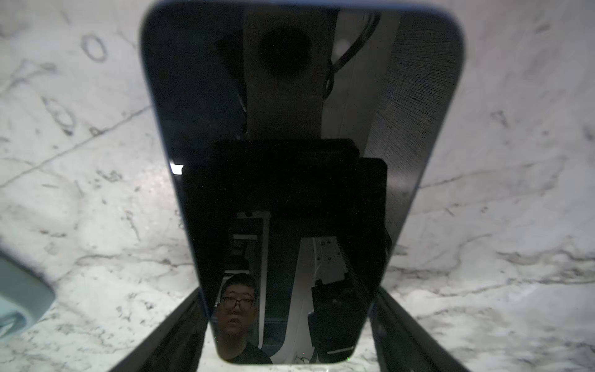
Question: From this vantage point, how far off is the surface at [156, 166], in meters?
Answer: roughly 0.066 m

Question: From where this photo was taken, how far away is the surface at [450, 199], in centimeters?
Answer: roughly 7.5 cm

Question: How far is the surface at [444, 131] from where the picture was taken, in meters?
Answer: roughly 0.064 m

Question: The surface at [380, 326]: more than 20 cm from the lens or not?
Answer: no

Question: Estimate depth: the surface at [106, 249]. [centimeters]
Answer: roughly 8.2 cm

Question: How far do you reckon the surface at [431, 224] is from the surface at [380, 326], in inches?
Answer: roughly 1.7 in

